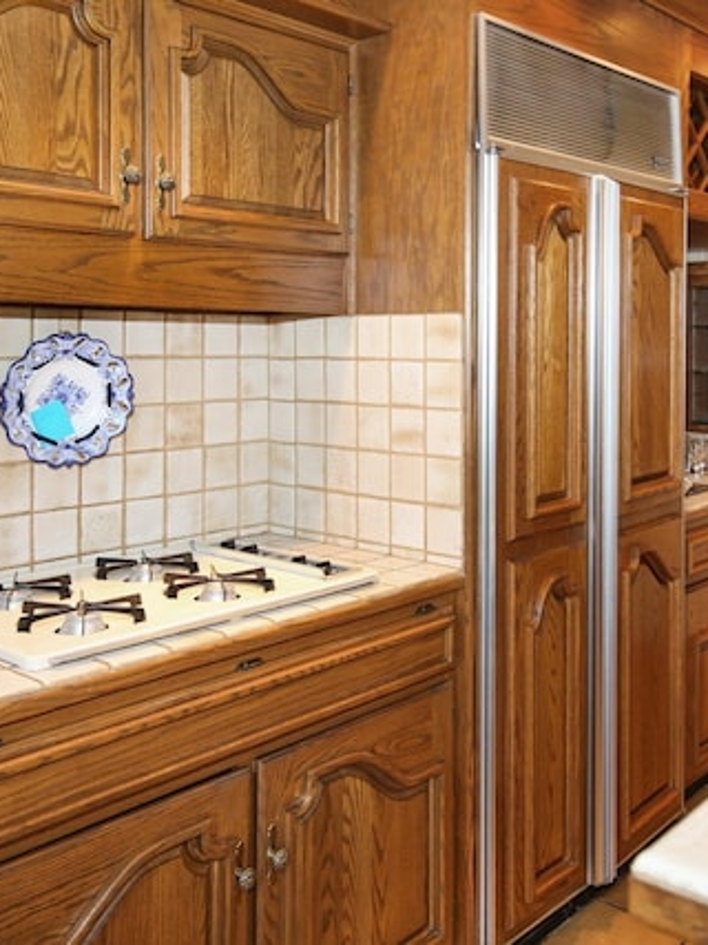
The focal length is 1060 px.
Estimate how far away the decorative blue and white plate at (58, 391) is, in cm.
214.5
